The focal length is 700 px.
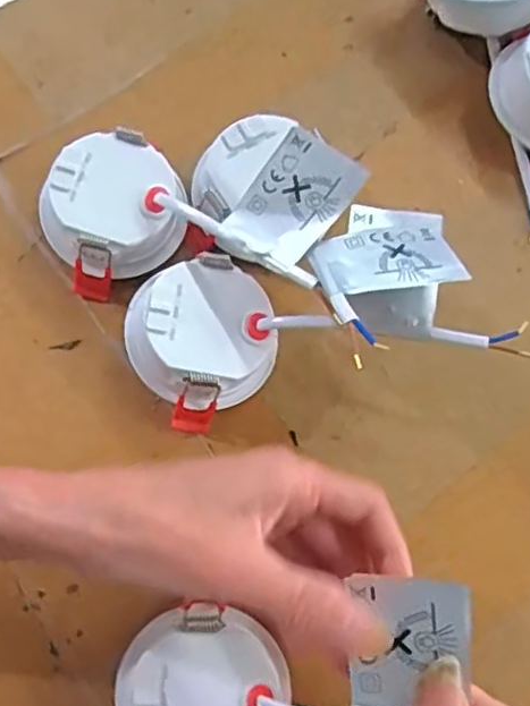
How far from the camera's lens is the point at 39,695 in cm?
28.6

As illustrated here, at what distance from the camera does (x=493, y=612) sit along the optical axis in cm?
30.5

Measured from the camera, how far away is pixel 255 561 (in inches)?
8.92

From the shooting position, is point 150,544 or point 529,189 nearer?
point 150,544

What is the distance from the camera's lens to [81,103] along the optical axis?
0.390 metres

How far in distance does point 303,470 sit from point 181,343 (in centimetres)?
9.2

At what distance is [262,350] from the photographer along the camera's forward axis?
32.3 cm

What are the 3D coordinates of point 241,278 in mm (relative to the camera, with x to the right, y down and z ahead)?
(-11, -34, 333)

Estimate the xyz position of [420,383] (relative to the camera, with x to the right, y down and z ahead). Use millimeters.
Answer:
(75, 15, 341)

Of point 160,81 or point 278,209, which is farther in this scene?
point 160,81

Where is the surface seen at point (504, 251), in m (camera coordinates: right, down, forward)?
(0.120, -0.050, 0.366)

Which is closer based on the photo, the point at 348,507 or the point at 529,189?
the point at 348,507

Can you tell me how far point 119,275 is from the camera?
350mm

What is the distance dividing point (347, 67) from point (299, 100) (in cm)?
3.2

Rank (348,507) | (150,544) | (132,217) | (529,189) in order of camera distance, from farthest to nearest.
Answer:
1. (529,189)
2. (132,217)
3. (348,507)
4. (150,544)

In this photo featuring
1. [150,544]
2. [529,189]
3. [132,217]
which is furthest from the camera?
[529,189]

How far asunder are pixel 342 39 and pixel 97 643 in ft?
1.108

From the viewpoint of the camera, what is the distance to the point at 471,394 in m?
0.339

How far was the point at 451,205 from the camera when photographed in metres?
0.374

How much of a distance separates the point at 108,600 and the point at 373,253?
0.191 meters

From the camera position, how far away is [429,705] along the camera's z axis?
225 mm

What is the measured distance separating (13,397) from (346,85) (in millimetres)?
242
